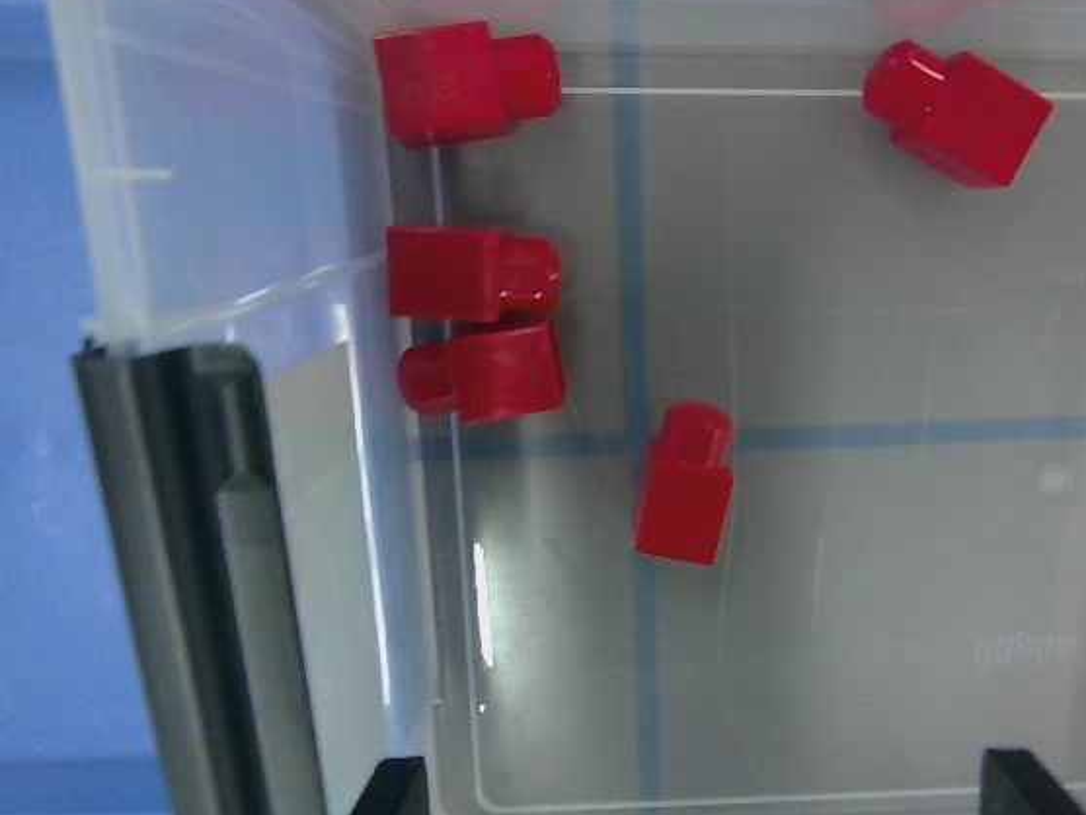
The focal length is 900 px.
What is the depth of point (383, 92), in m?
0.29
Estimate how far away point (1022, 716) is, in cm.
40.9
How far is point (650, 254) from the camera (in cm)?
34.2
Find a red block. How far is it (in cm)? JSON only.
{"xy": [960, 114], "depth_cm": 30.1}
